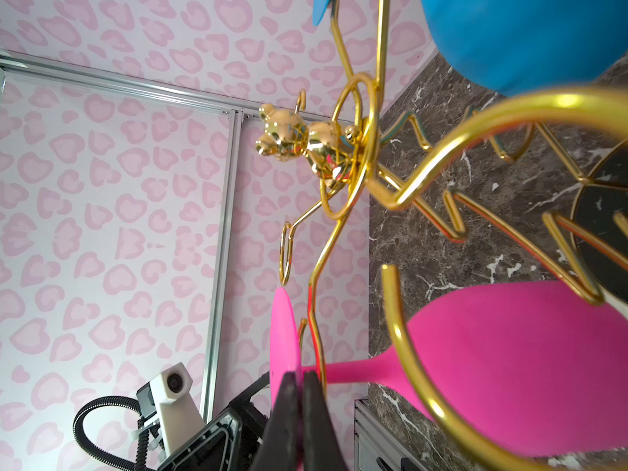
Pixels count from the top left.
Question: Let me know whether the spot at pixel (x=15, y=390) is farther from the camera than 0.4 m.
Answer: yes

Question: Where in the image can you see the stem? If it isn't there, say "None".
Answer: (x=347, y=369)

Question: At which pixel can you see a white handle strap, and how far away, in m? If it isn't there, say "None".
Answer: None

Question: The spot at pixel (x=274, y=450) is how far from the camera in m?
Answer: About 0.061 m.

